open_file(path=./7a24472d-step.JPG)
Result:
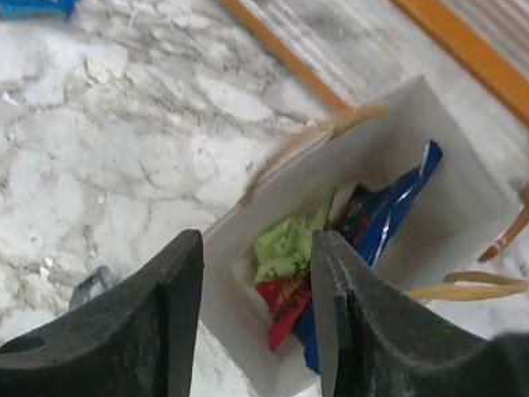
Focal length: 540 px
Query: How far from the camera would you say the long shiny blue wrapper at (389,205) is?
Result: Somewhere near 28.7 centimeters.
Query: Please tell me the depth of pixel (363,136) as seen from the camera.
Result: Around 30.5 centimeters.
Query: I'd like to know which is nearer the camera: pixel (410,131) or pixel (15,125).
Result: Pixel (410,131) is nearer.
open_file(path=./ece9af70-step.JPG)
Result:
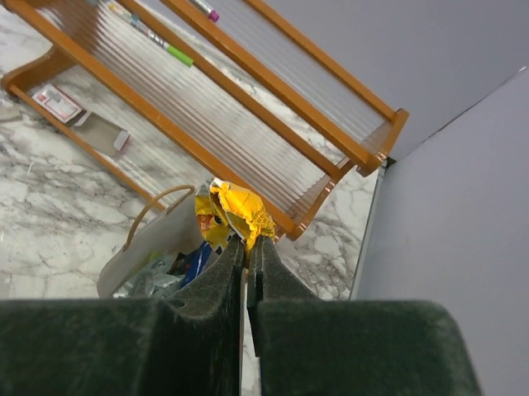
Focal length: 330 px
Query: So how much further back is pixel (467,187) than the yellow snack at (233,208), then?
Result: Around 39.2 centimeters, I think.
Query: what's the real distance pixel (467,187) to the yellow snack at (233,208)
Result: The distance is about 52.2 centimeters.
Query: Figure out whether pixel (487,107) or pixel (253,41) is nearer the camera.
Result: Pixel (253,41) is closest.
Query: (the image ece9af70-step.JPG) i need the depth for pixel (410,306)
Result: Around 3.4 centimeters.
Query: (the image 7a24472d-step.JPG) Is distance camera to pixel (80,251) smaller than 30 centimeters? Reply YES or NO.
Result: NO
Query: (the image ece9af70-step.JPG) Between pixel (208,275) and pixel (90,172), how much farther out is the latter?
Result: Something like 42.1 centimeters.
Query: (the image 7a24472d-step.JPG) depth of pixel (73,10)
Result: Estimated at 49.5 centimeters.
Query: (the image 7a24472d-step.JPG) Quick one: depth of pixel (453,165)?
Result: About 28.7 centimeters.
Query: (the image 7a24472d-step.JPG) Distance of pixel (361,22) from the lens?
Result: Around 47.7 centimeters.
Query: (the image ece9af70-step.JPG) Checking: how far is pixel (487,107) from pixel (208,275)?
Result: About 67.1 centimeters apart.
